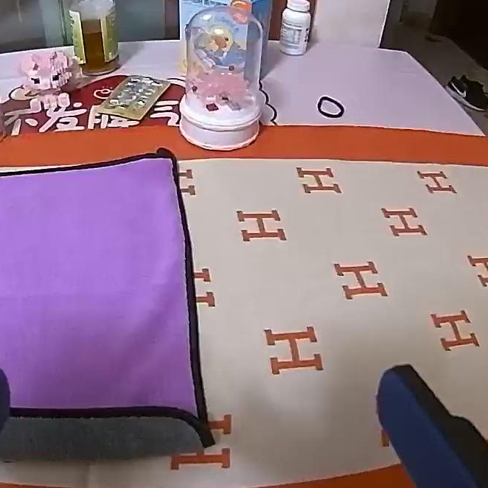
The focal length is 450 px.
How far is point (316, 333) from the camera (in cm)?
39.6
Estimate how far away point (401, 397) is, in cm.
9.6
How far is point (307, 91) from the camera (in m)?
0.67
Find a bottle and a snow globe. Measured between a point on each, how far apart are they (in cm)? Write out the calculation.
Bottle: pixel (91, 11), depth ≈ 61.6 cm
Snow globe: pixel (222, 37), depth ≈ 47.7 cm
Offset in the image plane ≈ 22.3 cm
Depth offset = 61.6 − 47.7 = 13.9 cm
Straight-line distance = √(offset in the image plane² + depth offset²) = √(22.3² + 13.9²) = 26.3 cm
